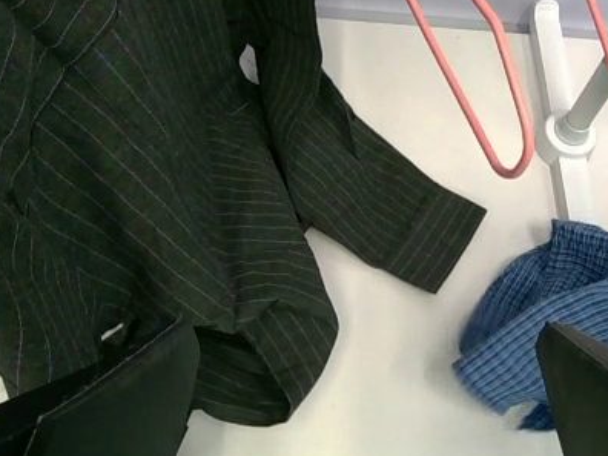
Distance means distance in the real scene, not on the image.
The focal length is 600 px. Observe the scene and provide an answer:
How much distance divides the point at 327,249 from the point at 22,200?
342 mm

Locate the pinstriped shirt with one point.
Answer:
(83, 118)

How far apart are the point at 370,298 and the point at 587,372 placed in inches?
16.87

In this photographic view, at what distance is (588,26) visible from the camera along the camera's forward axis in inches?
27.34

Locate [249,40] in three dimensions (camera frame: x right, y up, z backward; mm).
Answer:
(-50, 179, -594)

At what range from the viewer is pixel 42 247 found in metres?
0.259

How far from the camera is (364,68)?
2.172 ft

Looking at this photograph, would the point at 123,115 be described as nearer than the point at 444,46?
Yes

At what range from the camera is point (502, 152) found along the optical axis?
610 millimetres

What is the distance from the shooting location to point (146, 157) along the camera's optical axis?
30.8 cm

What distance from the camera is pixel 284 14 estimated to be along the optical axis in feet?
1.796

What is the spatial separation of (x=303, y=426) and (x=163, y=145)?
274 millimetres

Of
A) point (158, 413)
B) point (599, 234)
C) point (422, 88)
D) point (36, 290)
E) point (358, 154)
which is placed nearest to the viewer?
point (158, 413)

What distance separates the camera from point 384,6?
702mm

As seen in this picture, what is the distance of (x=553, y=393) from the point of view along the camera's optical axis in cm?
13.4

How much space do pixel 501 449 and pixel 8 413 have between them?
0.464m

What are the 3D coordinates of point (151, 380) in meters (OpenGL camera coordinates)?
(-0.030, -0.030, -0.121)

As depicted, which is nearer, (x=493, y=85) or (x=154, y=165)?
(x=154, y=165)
